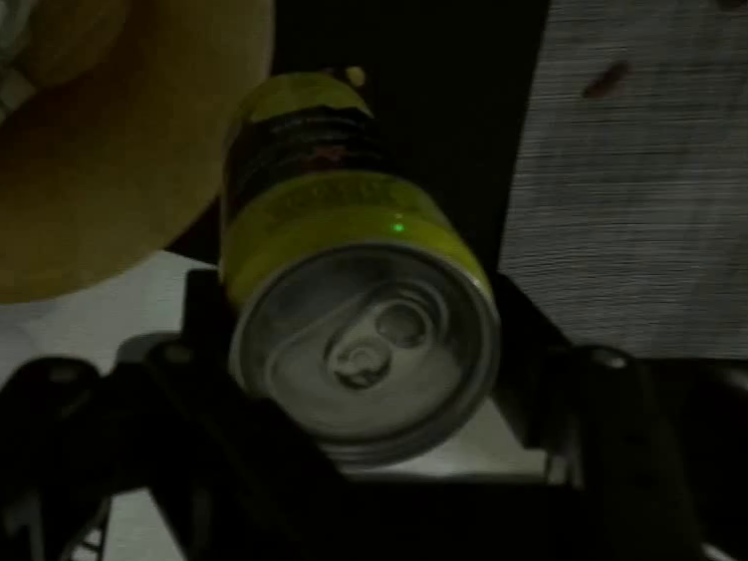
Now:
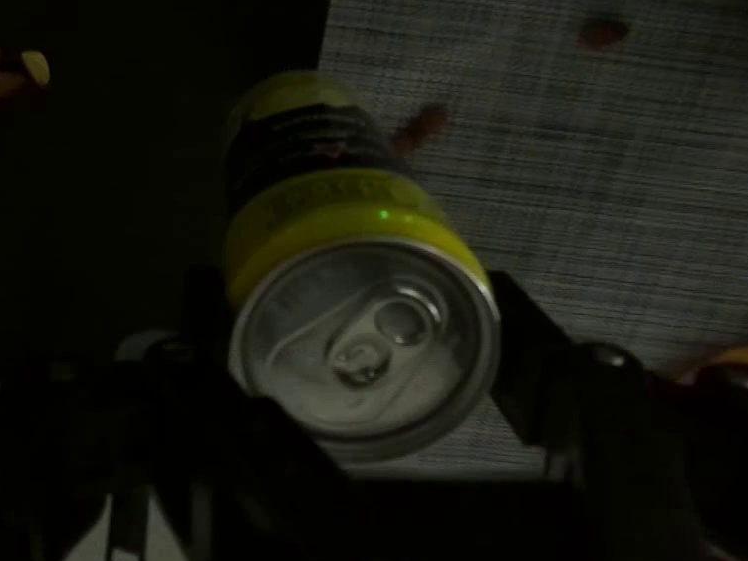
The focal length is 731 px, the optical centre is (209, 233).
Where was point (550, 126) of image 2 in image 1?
[699, 64]
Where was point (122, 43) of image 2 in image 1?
[411, 50]
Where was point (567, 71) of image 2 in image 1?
[710, 27]
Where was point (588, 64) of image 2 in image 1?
[724, 21]
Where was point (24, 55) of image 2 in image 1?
[345, 67]
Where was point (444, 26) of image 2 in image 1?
[627, 10]
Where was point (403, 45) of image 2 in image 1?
[599, 26]
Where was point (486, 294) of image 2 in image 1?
on the gripper
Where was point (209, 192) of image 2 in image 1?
[465, 140]
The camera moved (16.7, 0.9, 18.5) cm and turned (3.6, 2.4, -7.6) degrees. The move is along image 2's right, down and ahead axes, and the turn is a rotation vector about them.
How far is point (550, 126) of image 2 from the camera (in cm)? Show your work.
In image 1: (699, 64)
Lens distortion: small
With the camera's turn undone = (699, 64) rotated by (-3.6, -2.4, 7.6) degrees = (666, 177)
Parallax in x = 666 - 550 = 116 px
Pixels from centre = 666 - 209 = 457 px
Depth = (focal length · move right - pixels from centre · move ahead) / parallax = (731 · 16.7 - 457 · 18.5) / 116 = (12207.7 - 8454.5) / 116 = 3753.2 / 116 = 32.4 cm
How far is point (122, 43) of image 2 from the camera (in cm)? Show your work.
In image 1: (411, 50)
Lens distortion: small
With the camera's turn undone = (411, 50) rotated by (-3.6, -2.4, 7.6) degrees = (395, 125)
Parallax in x = 395 - 122 = 273 px
Pixels from centre = 395 - 209 = 186 px
Depth = (focal length · move right - pixels from centre · move ahead) / parallax = (731 · 16.7 - 186 · 18.5) / 273 = (12207.7 - 3441) / 273 = 8766.7 / 273 = 32.1 cm
